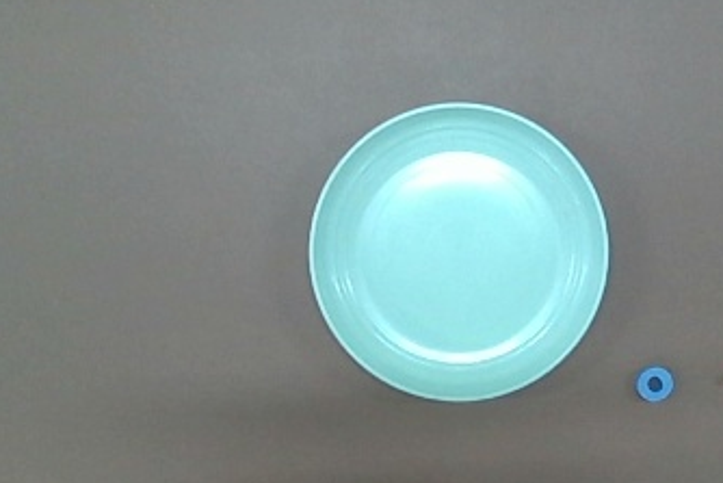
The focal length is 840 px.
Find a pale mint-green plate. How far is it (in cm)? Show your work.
Position in the image: (457, 247)
Opposite edges: (310, 252), (607, 252)
Size in the image = 607 - 310 = 297 px
True size ≈ 19.6 cm
Distance from the camera = focal length × true size / size in the image = 840 × 19.6 / 297 = 55.4 cm
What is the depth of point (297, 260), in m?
0.576
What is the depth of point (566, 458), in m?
0.596
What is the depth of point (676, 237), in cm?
58.1
